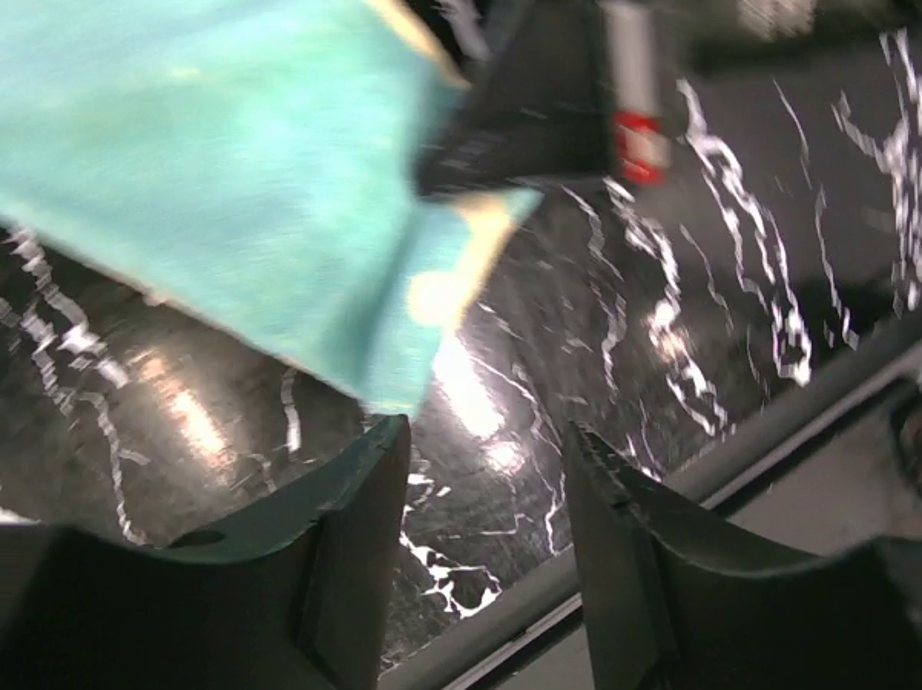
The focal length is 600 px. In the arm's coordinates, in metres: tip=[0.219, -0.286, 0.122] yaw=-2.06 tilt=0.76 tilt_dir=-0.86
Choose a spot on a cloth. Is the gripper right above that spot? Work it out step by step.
Cloth: pixel (209, 144)
Going straight down, the gripper lands at: (416, 378)
Gap right in the image ≈ -0.068 m
Gap up in the image ≈ 0.081 m
Image right, in the arm's axes = (cos(yaw), sin(yaw)) = (cos(-2.06), sin(-2.06)) = (-0.470, -0.883)
Image up, in the arm's axes = (-sin(yaw), cos(yaw)) = (0.883, -0.470)
Move = gap right × image right + gap up × image up = -0.068 × (-0.470, -0.883) + 0.081 × (0.883, -0.470) = (0.103, 0.022) m
Goal = tip + move = (0.219, -0.286) + (0.103, 0.022) = (0.322, -0.264) m
Length of the move = √(0.103² + 0.022²) = 0.105 m
Lined up (within 0.02 m)? 0.105 ≥ 0.02, so no
